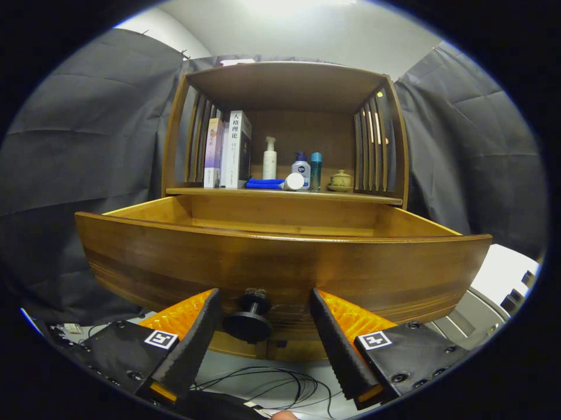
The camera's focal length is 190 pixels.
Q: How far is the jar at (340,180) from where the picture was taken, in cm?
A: approximately 60.8 centimeters
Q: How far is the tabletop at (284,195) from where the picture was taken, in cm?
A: approximately 37.3 centimeters
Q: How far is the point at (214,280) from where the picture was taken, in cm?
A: approximately 14.2 centimeters
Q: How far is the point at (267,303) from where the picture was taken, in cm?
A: approximately 13.8 centimeters
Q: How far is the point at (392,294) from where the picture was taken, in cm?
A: approximately 13.9 centimeters
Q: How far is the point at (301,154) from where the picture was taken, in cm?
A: approximately 59.3 centimeters
